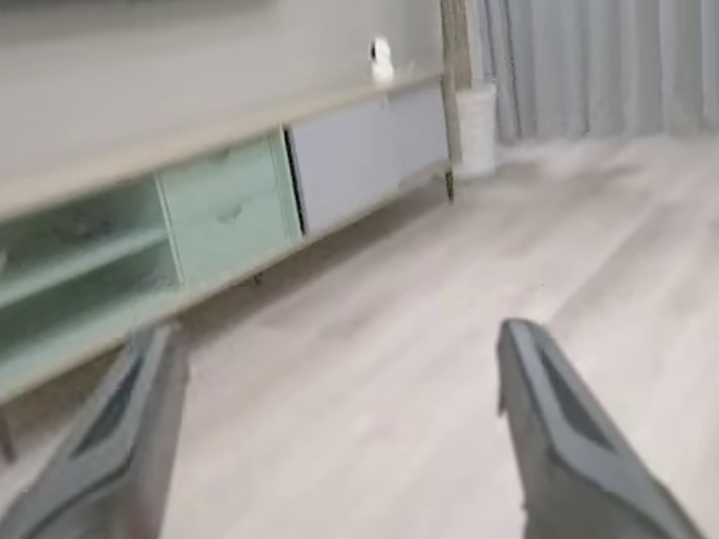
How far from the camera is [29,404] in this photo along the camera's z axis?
182.0cm

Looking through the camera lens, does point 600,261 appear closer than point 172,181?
No

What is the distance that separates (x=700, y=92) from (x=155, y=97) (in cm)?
241.4

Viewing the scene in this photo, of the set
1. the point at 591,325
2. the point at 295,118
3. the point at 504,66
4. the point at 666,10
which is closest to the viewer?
the point at 591,325

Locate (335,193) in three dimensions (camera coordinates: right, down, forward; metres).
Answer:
(-0.073, -0.228, 2.364)

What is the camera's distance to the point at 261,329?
205.6cm

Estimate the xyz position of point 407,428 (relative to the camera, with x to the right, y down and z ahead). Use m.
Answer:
(0.090, 0.299, 1.474)

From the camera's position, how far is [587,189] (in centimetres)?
289.5

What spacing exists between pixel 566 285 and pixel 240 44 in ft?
4.230

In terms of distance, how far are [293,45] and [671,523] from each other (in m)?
2.790

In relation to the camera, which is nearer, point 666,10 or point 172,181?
point 172,181

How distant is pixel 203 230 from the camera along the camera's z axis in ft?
6.396

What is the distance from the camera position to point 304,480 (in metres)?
1.353

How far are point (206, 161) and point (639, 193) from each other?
1.572m

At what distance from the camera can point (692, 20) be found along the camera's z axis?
3.385 meters

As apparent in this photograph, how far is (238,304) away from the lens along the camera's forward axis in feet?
7.484

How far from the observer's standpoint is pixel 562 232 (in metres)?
2.454

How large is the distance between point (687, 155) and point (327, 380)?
84.62 inches

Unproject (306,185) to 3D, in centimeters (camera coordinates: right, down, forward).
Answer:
(-15.1, -23.9, 223.9)

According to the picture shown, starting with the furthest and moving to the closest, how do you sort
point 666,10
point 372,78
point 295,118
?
point 666,10
point 372,78
point 295,118

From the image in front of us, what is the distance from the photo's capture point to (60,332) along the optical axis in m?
1.735

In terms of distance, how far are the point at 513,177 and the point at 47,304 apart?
6.621 feet
